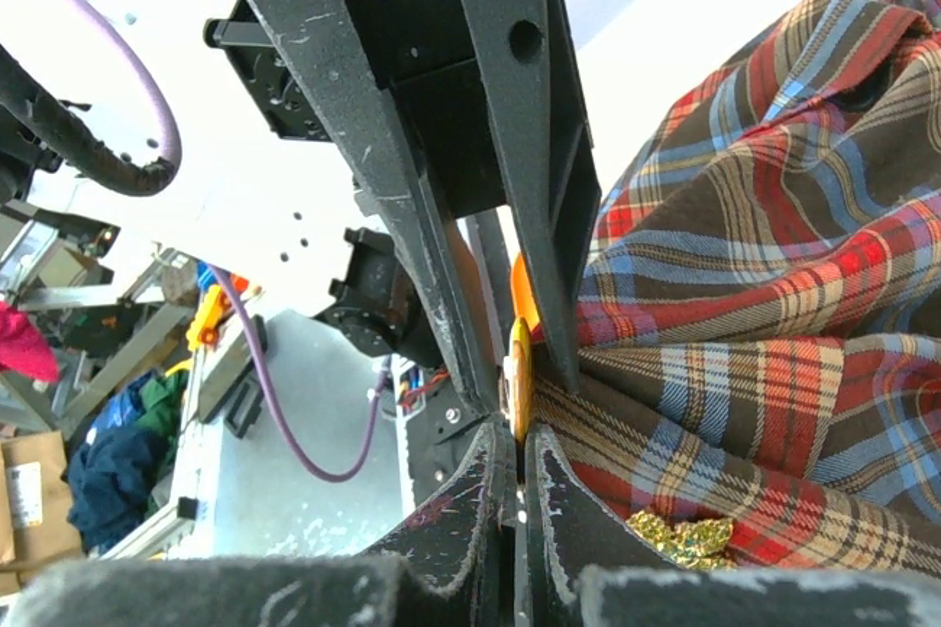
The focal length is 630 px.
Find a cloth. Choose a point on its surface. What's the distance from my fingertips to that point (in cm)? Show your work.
Where the fingertips would meet: pixel (520, 438), depth ~ 14.9 cm
Cloth: pixel (2, 343), depth ~ 237.6 cm
Forward = object depth - fingertip depth = 237.6 - 14.9 = 222.7 cm
Right of the fingertips ~ -205.4 cm
Down from the fingertips ~ -5.1 cm
Total distance = sqrt(forward**2 + right**2 + down**2) = sqrt(222.7**2 + (-205.4)**2 + (-5.1)**2) = 303.0 cm
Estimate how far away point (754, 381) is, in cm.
17.6
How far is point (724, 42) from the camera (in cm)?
53.3
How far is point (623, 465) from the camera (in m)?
0.17
